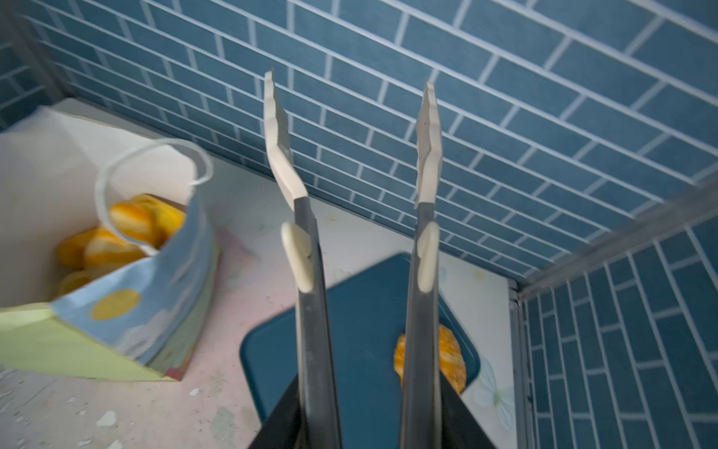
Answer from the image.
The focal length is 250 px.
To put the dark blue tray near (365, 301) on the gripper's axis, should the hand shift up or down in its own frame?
Down.
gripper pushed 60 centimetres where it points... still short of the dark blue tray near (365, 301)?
No.
